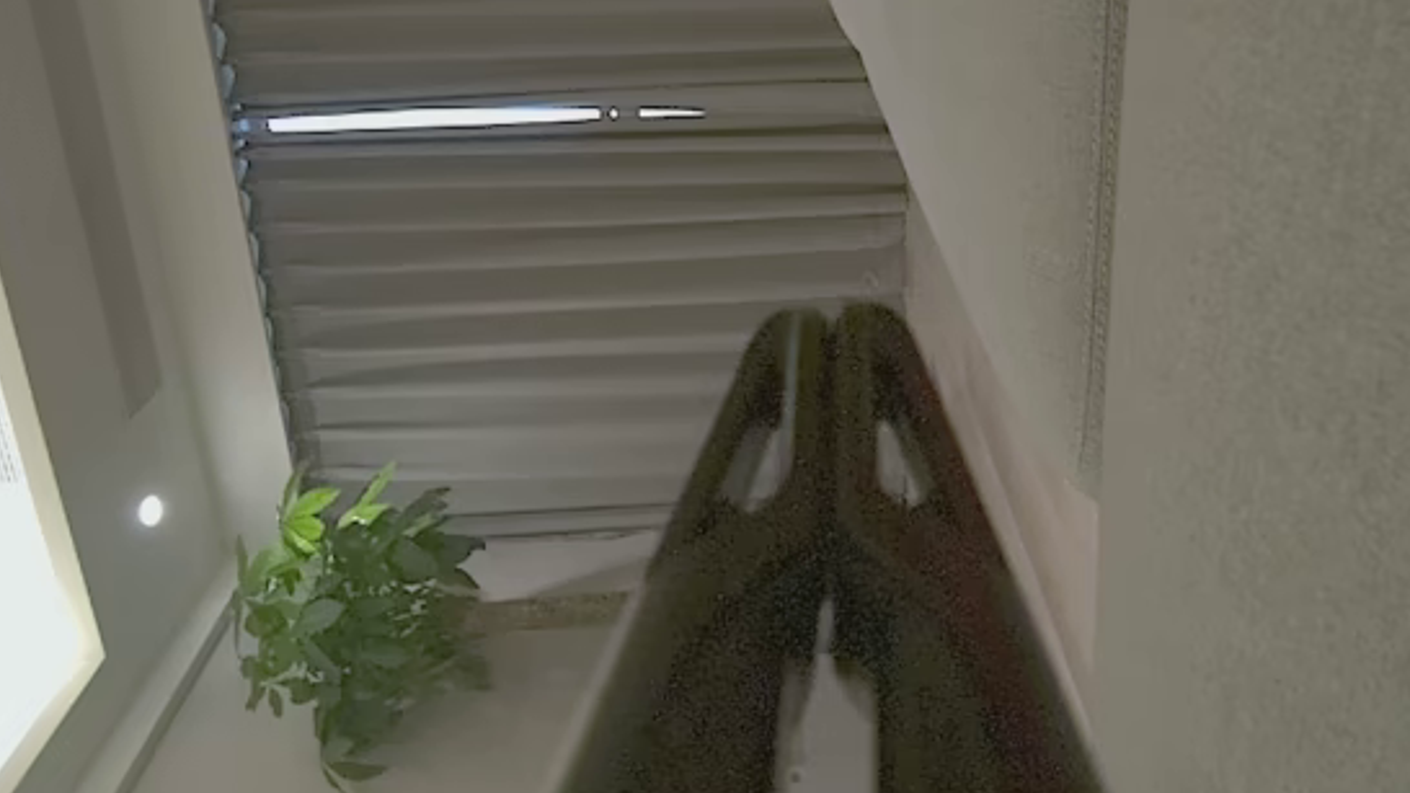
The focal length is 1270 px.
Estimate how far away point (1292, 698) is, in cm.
25.7
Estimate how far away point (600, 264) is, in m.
3.976
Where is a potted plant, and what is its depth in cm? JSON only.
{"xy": [352, 603], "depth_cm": 331.8}
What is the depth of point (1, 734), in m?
3.078
